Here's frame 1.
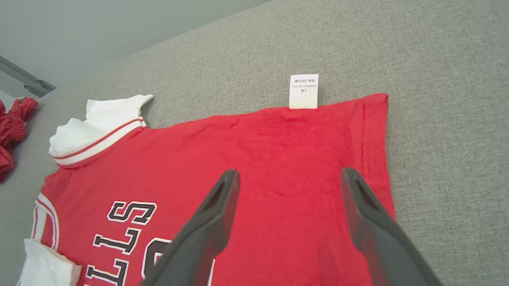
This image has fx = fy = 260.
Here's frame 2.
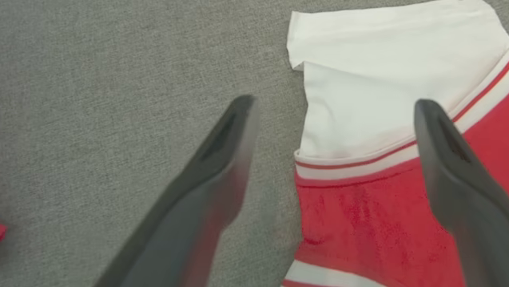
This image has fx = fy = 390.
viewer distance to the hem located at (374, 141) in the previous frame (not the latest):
18.1 cm.
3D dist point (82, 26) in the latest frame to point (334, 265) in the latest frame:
22.1 cm.
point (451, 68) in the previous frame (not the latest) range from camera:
20.0 cm.
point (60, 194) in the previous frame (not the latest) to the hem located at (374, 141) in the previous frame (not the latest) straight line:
39.1 cm.
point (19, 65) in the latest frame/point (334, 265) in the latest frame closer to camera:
Point (334, 265) in the latest frame.
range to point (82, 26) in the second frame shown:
27.2 cm.
